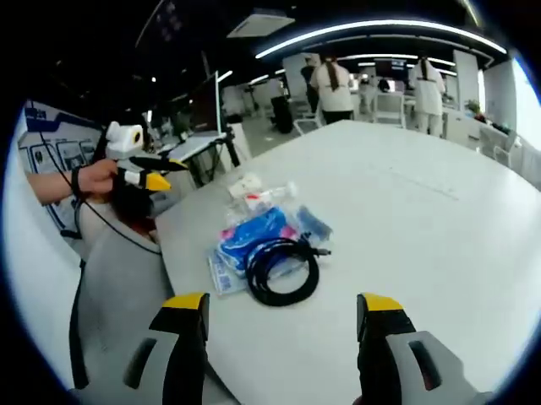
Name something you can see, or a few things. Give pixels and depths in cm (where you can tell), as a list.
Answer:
- packet (254, 239): 29.4 cm
- cable (283, 268)
- bottle (264, 195): 36.5 cm

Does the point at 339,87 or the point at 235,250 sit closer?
the point at 235,250

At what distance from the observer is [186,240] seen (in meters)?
0.39

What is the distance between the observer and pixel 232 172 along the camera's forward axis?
648 mm

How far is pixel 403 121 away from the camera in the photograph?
1.80 m

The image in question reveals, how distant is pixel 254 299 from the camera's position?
238 mm

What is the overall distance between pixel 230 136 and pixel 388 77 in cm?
303.0

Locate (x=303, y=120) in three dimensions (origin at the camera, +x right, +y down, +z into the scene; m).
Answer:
(0.344, -1.199, 2.165)

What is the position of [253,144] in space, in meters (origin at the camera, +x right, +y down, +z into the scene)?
(-0.514, -1.343, 3.498)

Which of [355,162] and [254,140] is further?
[254,140]

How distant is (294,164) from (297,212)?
0.894 ft

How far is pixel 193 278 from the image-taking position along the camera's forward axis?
291 mm

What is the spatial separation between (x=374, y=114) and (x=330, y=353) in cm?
268.4

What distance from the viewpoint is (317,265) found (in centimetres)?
24.6

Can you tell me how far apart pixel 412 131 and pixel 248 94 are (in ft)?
15.21

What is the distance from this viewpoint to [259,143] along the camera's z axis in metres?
3.49

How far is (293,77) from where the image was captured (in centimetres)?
390.0

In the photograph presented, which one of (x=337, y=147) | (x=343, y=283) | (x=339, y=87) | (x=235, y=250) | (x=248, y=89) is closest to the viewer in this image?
(x=343, y=283)
